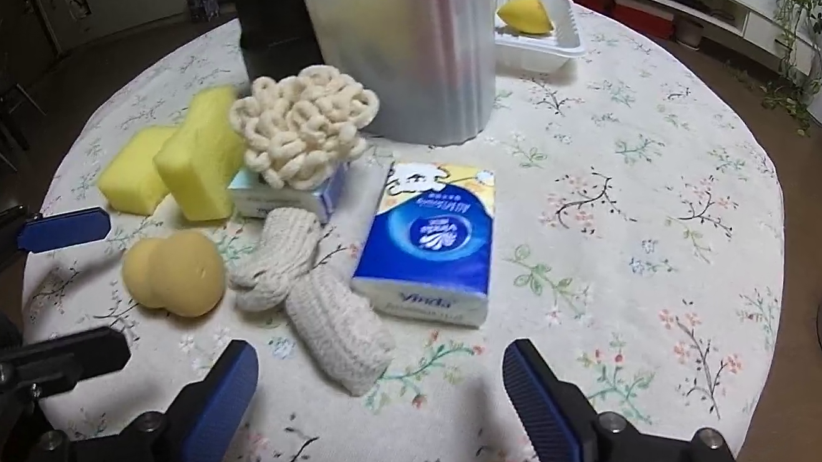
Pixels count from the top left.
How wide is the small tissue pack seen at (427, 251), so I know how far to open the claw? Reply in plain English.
Looks like 5.0 cm.

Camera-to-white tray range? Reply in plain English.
Somewhere near 25.5 cm.

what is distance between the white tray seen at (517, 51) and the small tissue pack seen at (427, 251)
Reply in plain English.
approx 20.6 cm

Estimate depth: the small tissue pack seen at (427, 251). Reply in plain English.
14.7 cm or so.

